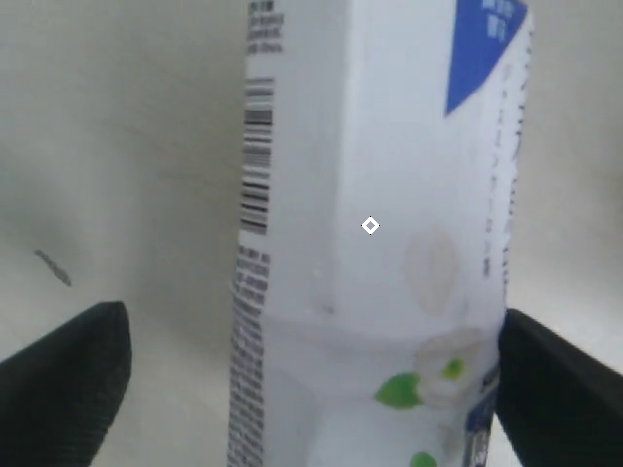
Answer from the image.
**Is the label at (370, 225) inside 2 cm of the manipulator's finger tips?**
No.

